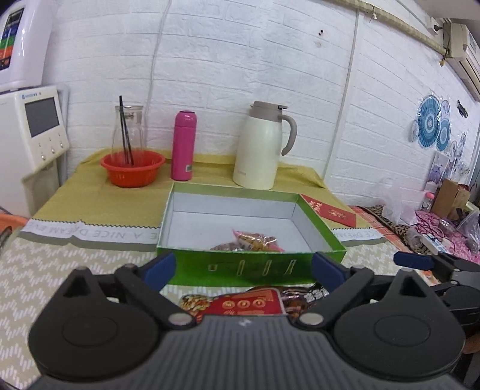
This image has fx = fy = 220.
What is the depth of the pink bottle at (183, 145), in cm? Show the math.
Real size ≈ 6.0 cm
Endpoints: (172, 144), (194, 146)
Size in the image = √((194 − 172)² + (146 − 144)²) = 22 px
Distance from the camera = focal length × real size / size in the image = 220 × 6.0 / 22 = 60.0 cm
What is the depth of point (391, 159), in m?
0.91
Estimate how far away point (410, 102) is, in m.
0.80
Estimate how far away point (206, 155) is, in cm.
69.3
